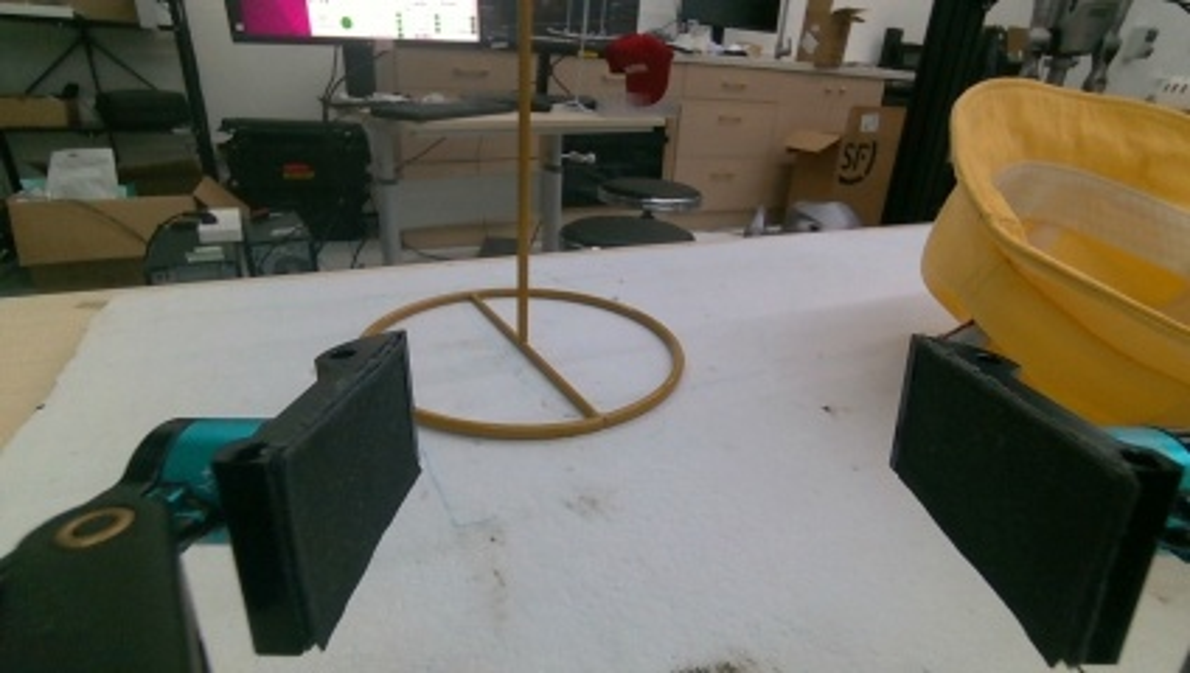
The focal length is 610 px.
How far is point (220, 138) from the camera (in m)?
2.57
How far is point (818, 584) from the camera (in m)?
0.17
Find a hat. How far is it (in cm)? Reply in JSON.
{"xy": [638, 54], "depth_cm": 172.0}
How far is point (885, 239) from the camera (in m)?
0.56
